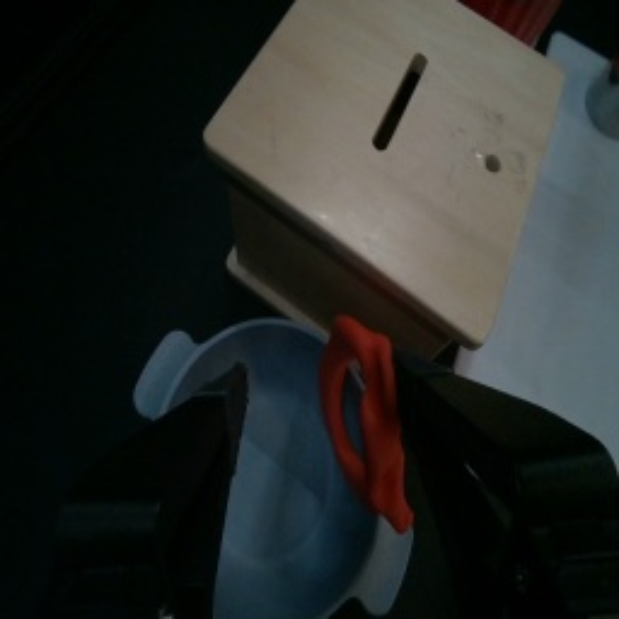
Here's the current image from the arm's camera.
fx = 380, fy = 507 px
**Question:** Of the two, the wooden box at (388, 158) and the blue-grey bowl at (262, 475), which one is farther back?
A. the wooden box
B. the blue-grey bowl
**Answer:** B

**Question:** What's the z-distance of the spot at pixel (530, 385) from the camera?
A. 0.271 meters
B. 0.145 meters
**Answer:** A

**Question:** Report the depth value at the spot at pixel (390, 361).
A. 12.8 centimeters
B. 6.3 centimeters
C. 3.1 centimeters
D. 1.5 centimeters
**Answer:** A

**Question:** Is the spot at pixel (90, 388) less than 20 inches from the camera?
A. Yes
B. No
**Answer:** A

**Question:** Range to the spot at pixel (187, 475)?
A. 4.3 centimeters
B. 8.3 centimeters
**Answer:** B

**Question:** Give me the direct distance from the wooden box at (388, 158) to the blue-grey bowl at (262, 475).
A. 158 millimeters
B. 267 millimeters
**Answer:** A

